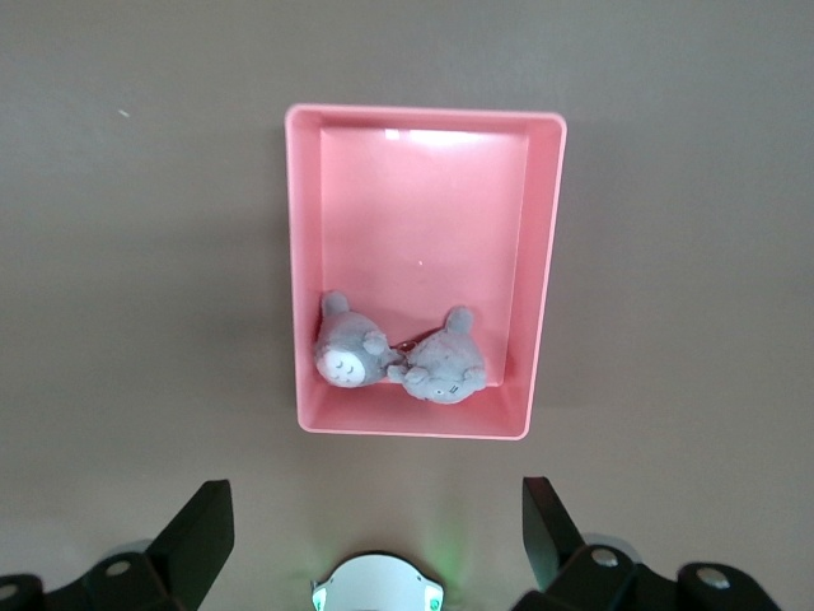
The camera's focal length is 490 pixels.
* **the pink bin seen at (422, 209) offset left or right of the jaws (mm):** 29 right
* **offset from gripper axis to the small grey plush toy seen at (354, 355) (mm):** 44 left, 31 down
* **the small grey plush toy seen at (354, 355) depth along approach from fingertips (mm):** 350
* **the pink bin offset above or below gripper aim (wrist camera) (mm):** 122 up
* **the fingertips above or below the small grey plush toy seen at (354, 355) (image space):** below
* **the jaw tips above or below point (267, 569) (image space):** above
